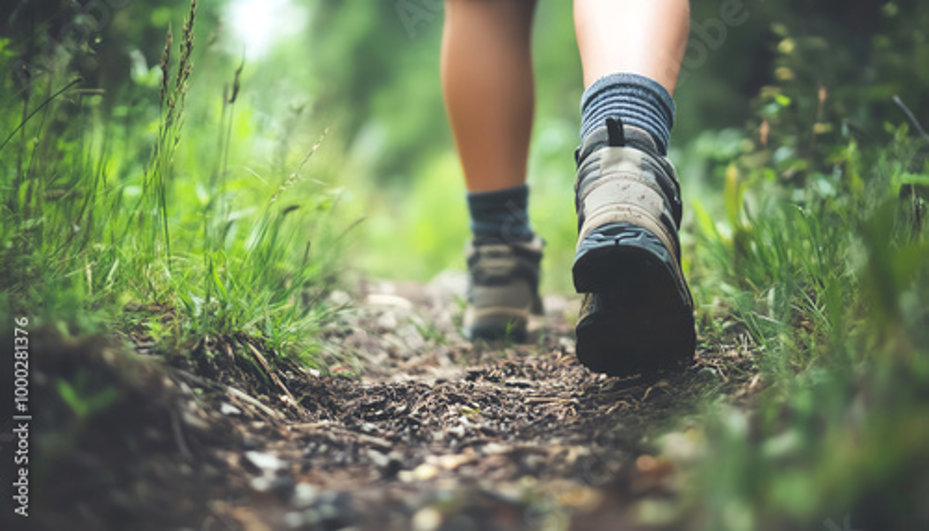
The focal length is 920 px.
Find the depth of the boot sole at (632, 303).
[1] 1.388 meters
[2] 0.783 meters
[2] 0.783 meters
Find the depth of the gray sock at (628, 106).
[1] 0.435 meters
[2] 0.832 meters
[2] 0.832 meters
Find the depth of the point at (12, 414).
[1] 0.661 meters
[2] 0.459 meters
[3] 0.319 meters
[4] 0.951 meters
[1] 0.661 meters
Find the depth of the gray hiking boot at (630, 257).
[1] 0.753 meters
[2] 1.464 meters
[1] 0.753 meters
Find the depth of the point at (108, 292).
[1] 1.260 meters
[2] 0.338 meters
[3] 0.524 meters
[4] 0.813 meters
[4] 0.813 meters
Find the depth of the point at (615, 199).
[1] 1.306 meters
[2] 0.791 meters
[2] 0.791 meters
